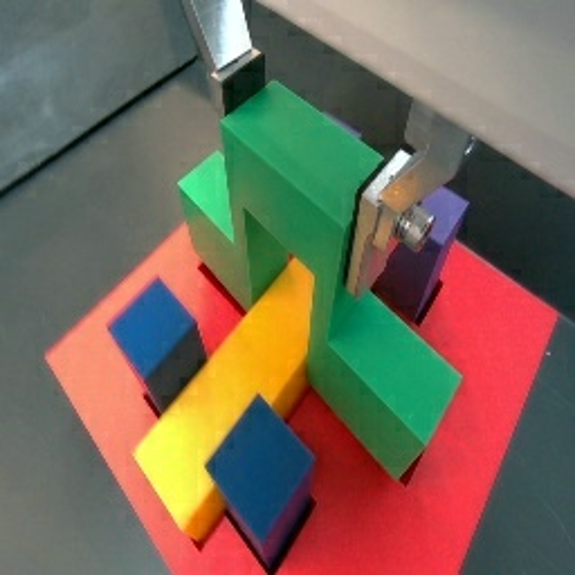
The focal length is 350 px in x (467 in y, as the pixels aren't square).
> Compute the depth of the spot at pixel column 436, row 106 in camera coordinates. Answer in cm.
7.1 centimetres.
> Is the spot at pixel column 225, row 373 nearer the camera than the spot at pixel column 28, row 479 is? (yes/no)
Yes.
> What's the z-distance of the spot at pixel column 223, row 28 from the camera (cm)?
13.2 centimetres.
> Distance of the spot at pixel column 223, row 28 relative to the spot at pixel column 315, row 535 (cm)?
17.3 centimetres.
